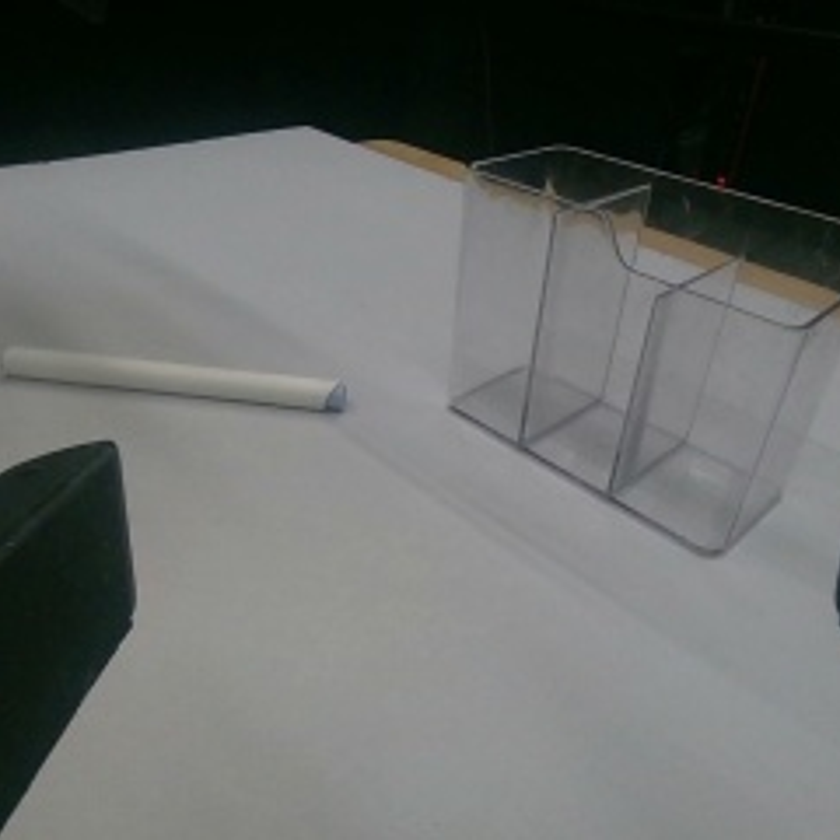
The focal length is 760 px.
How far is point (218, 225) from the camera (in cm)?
49.7
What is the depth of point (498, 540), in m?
0.253
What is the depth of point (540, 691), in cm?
20.3
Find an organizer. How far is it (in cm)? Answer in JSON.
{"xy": [656, 288], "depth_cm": 22.6}
